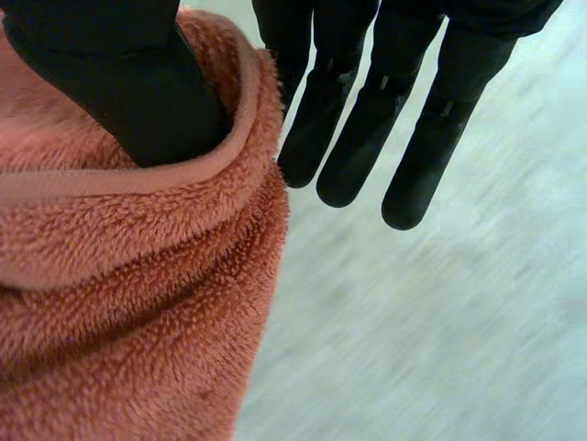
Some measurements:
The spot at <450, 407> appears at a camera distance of 18.2 in.
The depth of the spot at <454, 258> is 20.5 in.
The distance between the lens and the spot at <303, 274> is 21.1 in.
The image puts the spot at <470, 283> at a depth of 20.0 in.
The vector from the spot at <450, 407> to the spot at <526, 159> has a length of 15.0 in.
